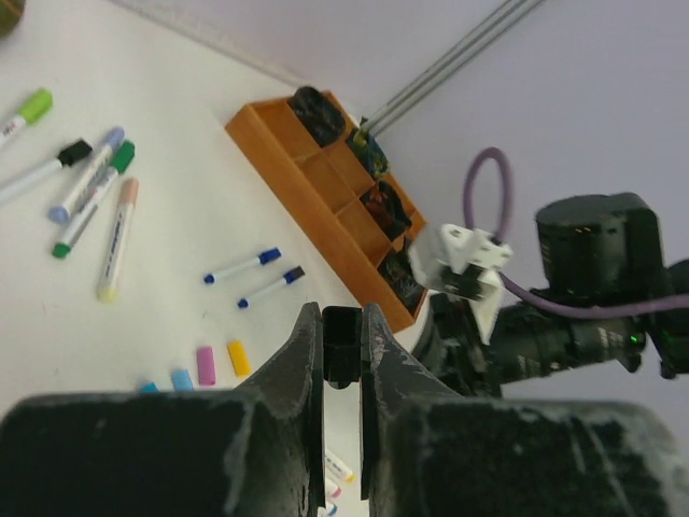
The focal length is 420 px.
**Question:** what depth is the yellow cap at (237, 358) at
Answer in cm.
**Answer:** I'd say 36.9 centimeters.

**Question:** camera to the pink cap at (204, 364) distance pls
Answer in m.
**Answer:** About 0.341 meters.

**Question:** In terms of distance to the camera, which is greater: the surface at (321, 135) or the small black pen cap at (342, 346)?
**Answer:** The surface at (321, 135) is the more distant one.

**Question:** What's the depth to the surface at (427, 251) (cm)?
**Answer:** It's roughly 26.8 centimeters from the lens.

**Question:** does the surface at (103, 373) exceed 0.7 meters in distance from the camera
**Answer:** No

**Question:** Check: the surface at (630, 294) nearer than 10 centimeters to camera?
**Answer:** No

